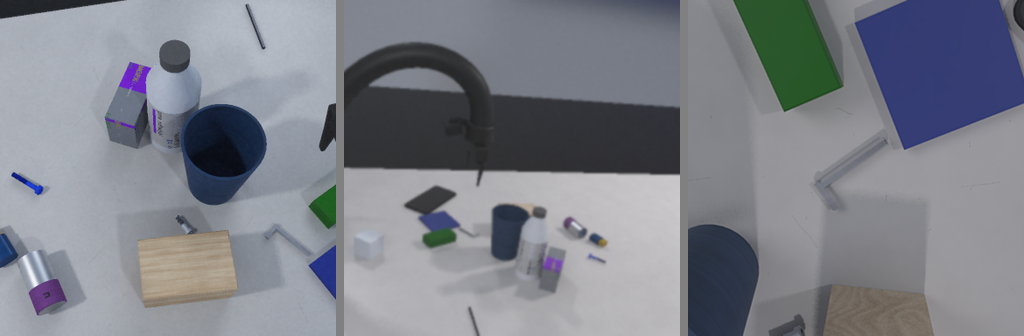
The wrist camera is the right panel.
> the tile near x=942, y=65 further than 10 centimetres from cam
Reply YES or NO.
YES
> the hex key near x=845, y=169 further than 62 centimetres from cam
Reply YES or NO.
NO
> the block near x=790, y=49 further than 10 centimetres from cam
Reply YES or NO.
YES
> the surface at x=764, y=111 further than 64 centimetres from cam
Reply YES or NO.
NO
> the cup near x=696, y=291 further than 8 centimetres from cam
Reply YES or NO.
YES
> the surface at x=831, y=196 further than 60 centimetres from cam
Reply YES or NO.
NO
